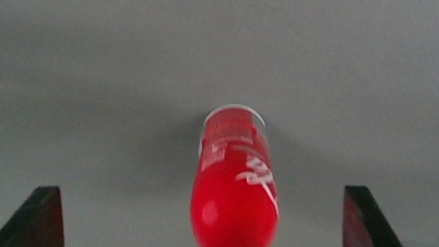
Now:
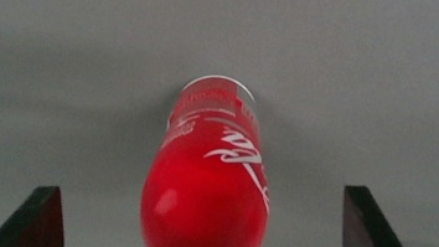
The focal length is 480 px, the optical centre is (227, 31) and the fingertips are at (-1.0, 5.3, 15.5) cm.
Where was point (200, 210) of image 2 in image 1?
[233, 216]
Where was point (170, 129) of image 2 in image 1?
[205, 152]
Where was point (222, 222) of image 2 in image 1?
[248, 224]
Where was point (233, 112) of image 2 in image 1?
[251, 139]
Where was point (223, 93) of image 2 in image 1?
[242, 123]
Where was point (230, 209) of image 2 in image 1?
[253, 215]
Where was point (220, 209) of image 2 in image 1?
[246, 215]
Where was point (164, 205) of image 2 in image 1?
[208, 214]
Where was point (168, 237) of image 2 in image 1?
[213, 235]
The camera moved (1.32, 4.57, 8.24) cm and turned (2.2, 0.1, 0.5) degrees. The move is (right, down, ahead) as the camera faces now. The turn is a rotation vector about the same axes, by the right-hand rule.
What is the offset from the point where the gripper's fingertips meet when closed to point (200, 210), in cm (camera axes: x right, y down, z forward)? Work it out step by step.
Same point in image 1: (233, 216)
Lens distortion: small
Without the rotation = (233, 216) rotated by (-2.2, -0.1, -0.5) degrees = (234, 237)
Parallax in x = 234 - 200 = 34 px
Pixels from centre = 234 - 227 = 7 px
Depth = (focal length × move right - pixels from centre × move ahead) / parallax = (480 × 1.32 - 7 × 8.24) / 34 = (633.6 - 57.68) / 34 = 575.92 / 34 = 16.9 cm
Right of the camera = (x - centre x) × depth / focal length = (200 - 227) × 16.9 / 480 = -1.0 cm
Down from the camera = (y - centre y) × depth / focal length = (210 - 31) × 16.9 / 480 = 6.3 cm
From the fingertips = (right, down, depth) - fingertips = (-1.0, 6.3, 16.9) - (-1.0, 5.3, 15.5) = (0.0, 1.0, 1.4) cm
Between the fingers? maybe
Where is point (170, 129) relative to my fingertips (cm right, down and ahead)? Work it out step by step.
Same point in image 1: (205, 152)
Lens distortion: small
Without the rotation = (205, 152) rotated by (-2.2, -0.1, -0.5) degrees = (205, 172)
Parallax in y = 172 - 129 = 43 px
Pixels from centre = 172 - 31 = 141 px
Depth = (focal length × move down - pixels from centre × move ahead) / parallax = (480 × 4.57 - 141 × 8.24) / 43 = (2193.6 - 1161.84) / 43 = 1031.76 / 43 = 24.0 cm
Right of the camera = (x - centre x) × depth / focal length = (170 - 227) × 24.0 / 480 = -2.9 cm
Down from the camera = (y - centre y) × depth / focal length = (129 - 31) × 24.0 / 480 = 4.9 cm
From the fingertips = (right, down, depth) - fingertips = (-2.9, 4.9, 24.0) - (-1.0, 5.3, 15.5) = (-1.9, -0.4, 8.5) cm
Between the fingers? no
